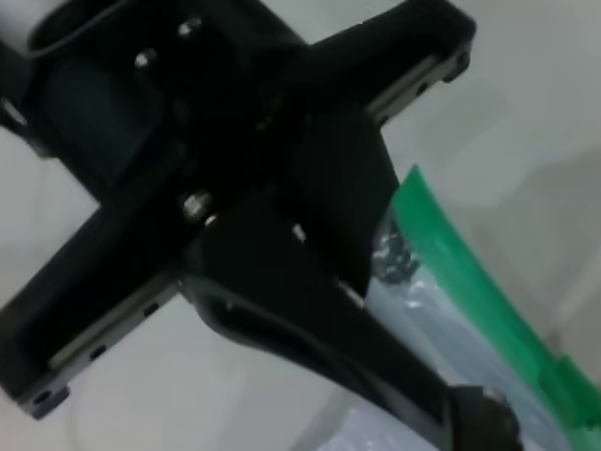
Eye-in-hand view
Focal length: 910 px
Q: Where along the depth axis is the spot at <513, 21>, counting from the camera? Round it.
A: Around 30 cm
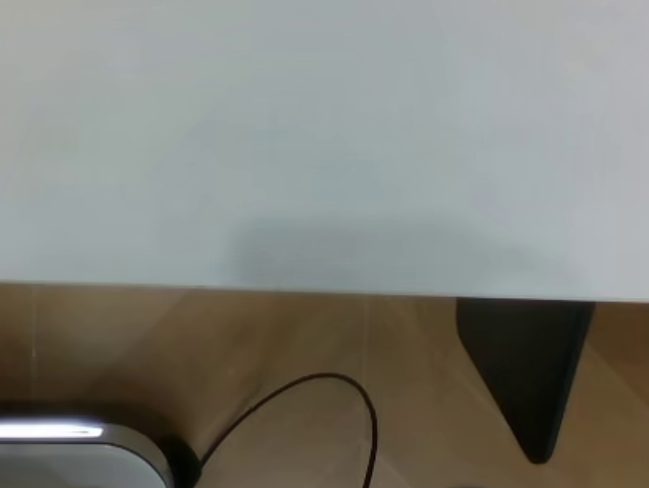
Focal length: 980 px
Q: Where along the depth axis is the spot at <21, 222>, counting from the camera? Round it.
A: Around 35 cm
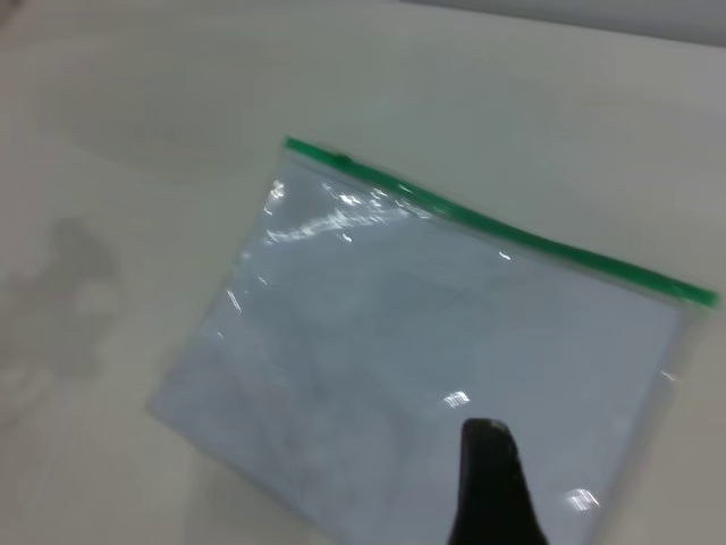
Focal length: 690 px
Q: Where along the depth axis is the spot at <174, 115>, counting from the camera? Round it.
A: Around 58 cm
